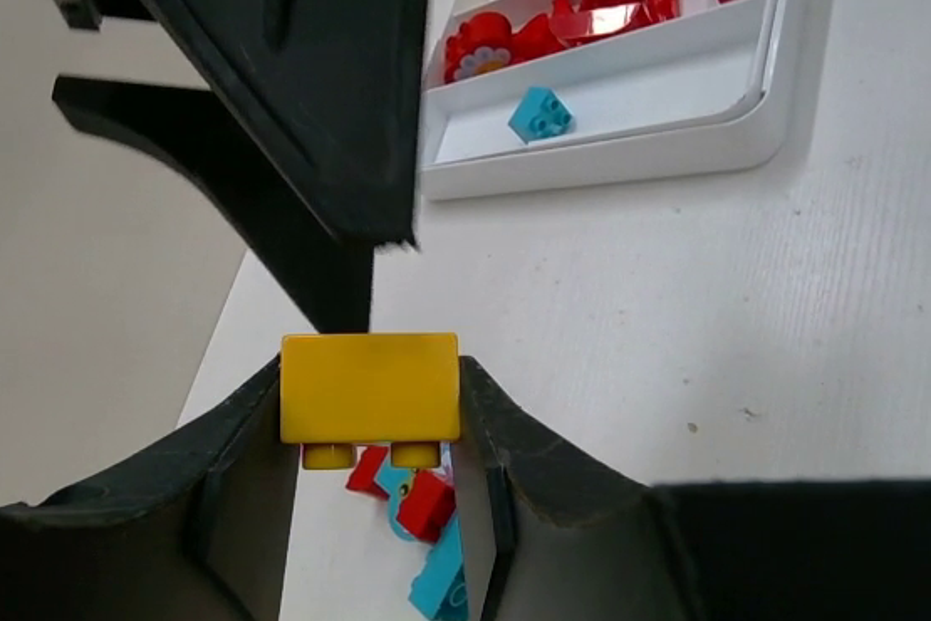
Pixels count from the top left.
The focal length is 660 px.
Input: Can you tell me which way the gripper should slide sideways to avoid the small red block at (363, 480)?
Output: right
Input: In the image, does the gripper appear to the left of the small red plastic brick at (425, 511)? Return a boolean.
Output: true
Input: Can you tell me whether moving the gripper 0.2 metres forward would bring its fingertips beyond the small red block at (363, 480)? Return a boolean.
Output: true
